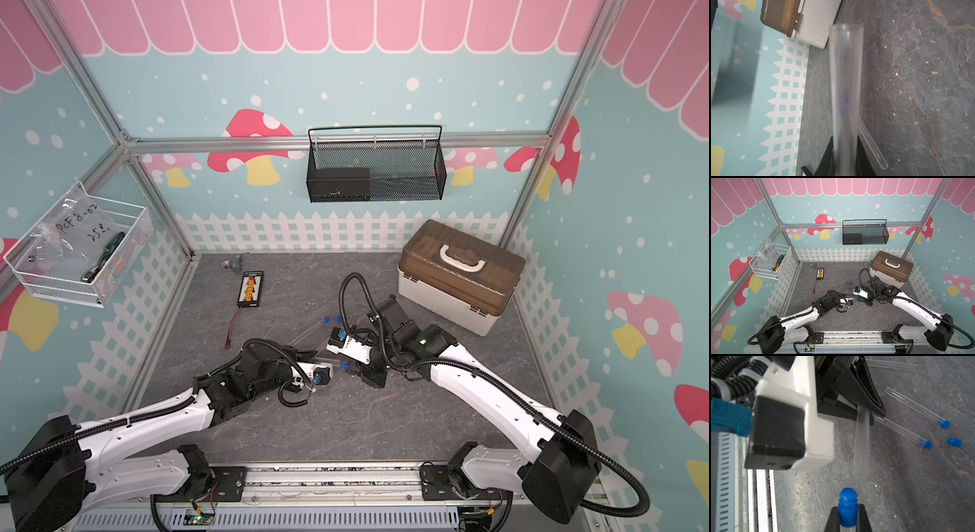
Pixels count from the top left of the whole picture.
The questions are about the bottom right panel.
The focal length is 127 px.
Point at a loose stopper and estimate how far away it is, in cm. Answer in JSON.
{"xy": [954, 442], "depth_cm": 27.8}
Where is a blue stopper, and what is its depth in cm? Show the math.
Location: (848, 507)
Opposite edges: (837, 507), (858, 507)
Apparent size = 858 - 837 = 21 px
Actual size ≈ 1.5 cm
Distance from the camera = focal length * actual size / apparent size = 127 * 1.5 / 21 = 9.1 cm
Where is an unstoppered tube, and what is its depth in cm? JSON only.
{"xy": [891, 365], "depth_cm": 34.6}
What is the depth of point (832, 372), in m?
0.110
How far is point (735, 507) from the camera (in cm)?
27.1
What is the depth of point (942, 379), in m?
0.330
